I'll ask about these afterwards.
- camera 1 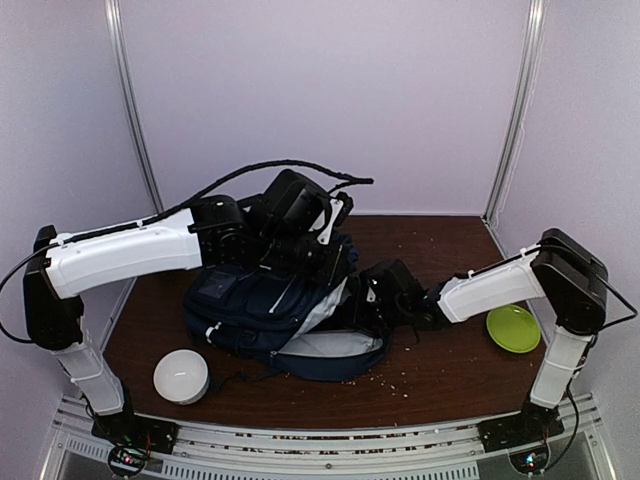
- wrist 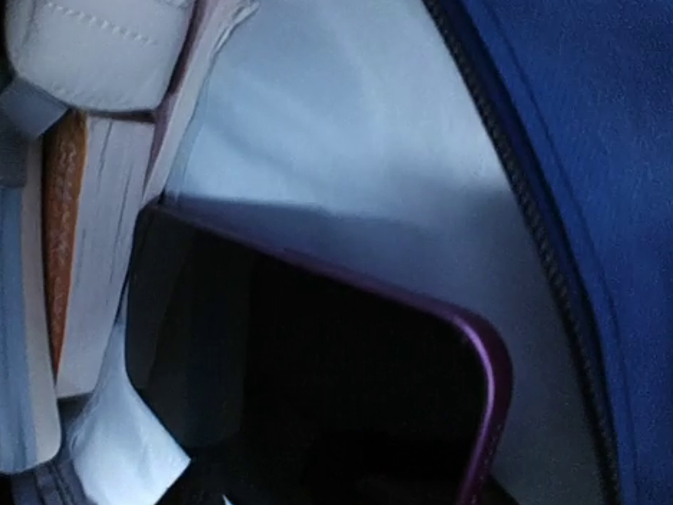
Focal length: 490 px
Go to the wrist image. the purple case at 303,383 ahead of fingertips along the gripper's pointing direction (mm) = 18
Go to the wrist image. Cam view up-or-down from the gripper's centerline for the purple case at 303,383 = up
